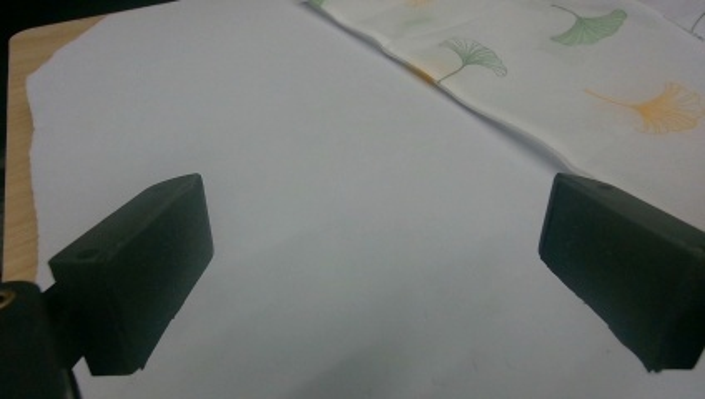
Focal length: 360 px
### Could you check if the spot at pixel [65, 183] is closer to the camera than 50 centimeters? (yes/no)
yes

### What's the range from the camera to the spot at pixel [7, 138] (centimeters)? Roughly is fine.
roughly 23 centimeters

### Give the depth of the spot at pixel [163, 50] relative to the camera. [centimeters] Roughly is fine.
roughly 31 centimeters

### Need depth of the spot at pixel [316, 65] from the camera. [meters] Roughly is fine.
roughly 0.29 meters

